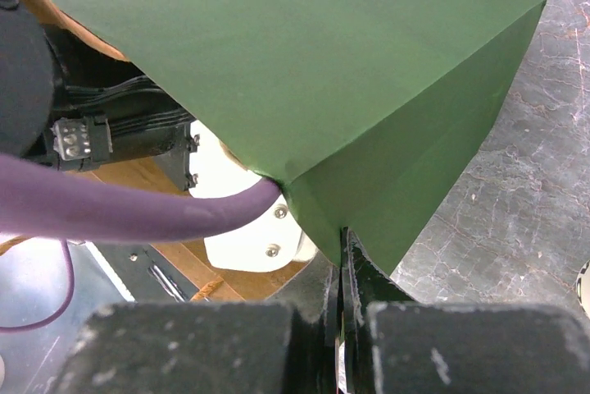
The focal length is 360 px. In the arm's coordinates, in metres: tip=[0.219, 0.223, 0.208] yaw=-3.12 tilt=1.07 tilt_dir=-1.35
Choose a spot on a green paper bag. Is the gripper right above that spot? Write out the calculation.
Green paper bag: pixel (346, 90)
Going straight down, the gripper lands at: (416, 245)
Offset right in the image: about 0.015 m (measured in the arm's xy plane; from this camera angle, the point appears left of the landing spot)
Offset up in the image: about 0.049 m
Image right, in the arm's axes = (cos(yaw), sin(yaw)) = (cos(-3.12), sin(-3.12)) = (-1.000, -0.022)
Image up, in the arm's axes = (-sin(yaw), cos(yaw)) = (0.022, -1.000)
Move = offset right * image right + offset up * image up = 0.015 * (-1.000, -0.022) + 0.049 * (0.022, -1.000) = (-0.014, -0.049) m
Target = tip + move = (0.219, 0.223) + (-0.014, -0.049) = (0.205, 0.174) m
Length of the move = sqrt((-0.014)^2 + (-0.049)^2) = 0.051 m
Lined up (within 0.02 m)? 0.051 >= 0.02, so no
